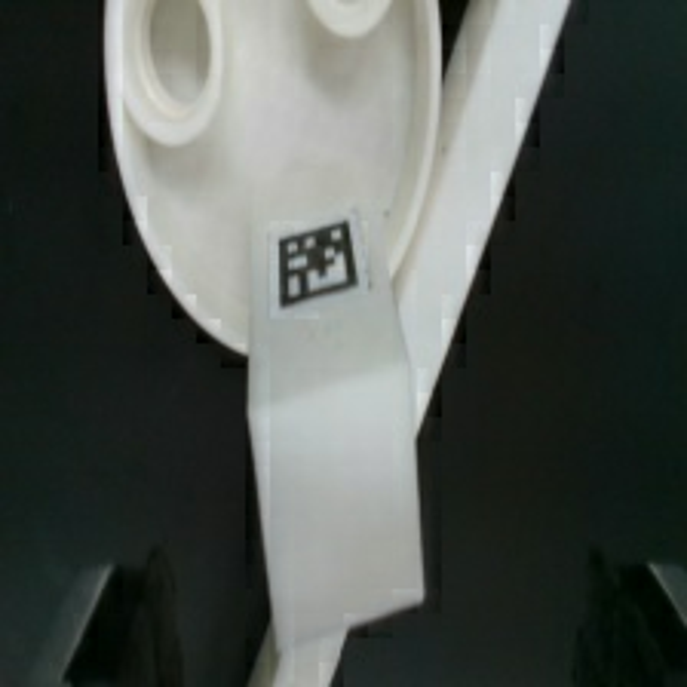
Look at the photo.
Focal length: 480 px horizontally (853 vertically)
What is the depth value of the spot at x=326, y=176 in mm? Spell it out.
one hundred seventy-four millimetres
What is the depth value of the spot at x=507, y=654 in mm? Spell it out.
two hundred forty millimetres
What is the depth value of the spot at x=341, y=492 in mm? Spell it out.
one hundred six millimetres
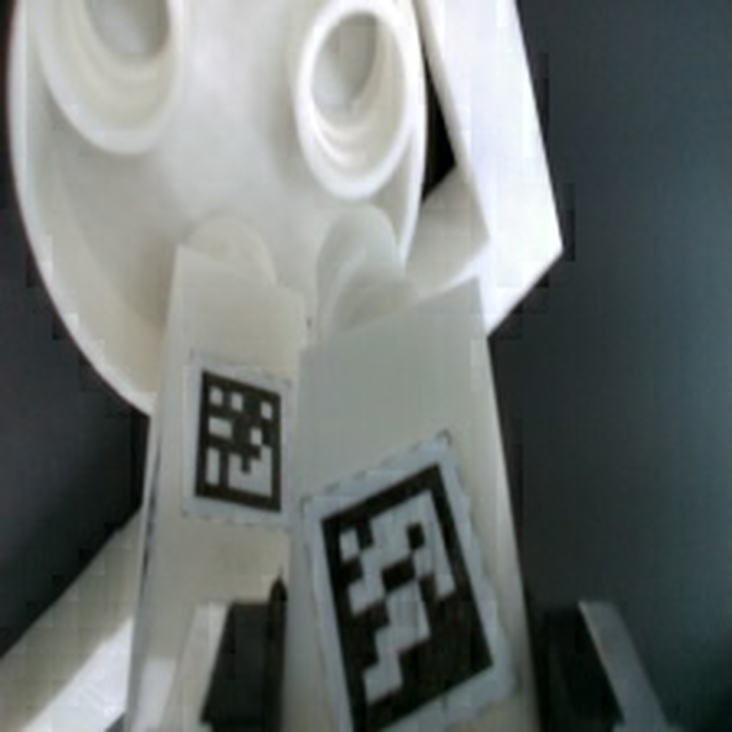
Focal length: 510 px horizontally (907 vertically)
What is the depth value of the spot at x=367, y=96 in mm? Spell it out.
one hundred fifty-six millimetres
What is the depth value of the spot at x=253, y=187 in mm? Spell it out.
one hundred sixty millimetres
What is the depth value of the spot at x=106, y=691 in mm? Spell it out.
one hundred ninety millimetres
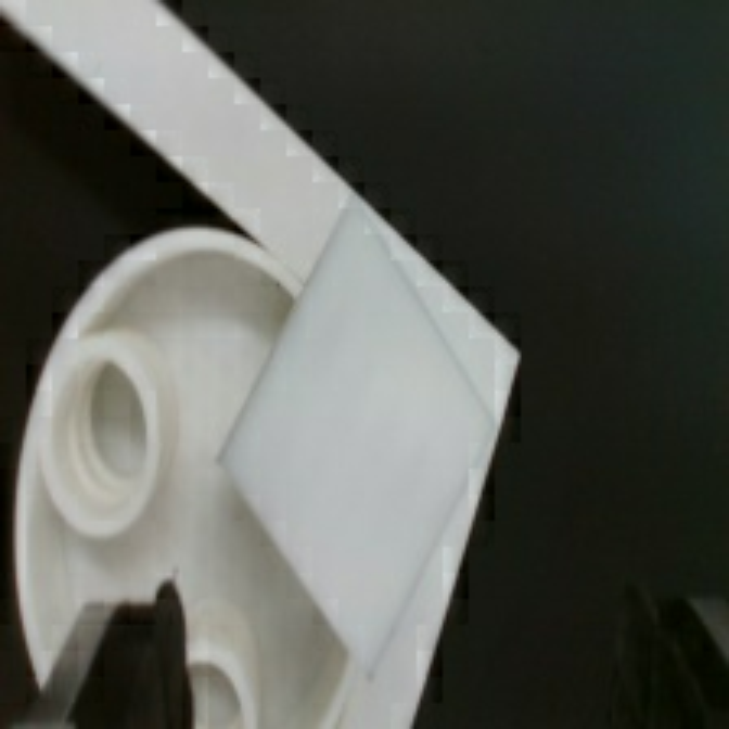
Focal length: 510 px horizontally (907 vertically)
What is the depth value of the spot at x=291, y=193 in mm? Spell it out.
one hundred forty-seven millimetres
What is the depth value of the spot at x=96, y=242 in mm? Spell it out.
one hundred sixty-eight millimetres
What is the depth value of the spot at x=86, y=60 in mm? Spell it out.
one hundred thirty-seven millimetres
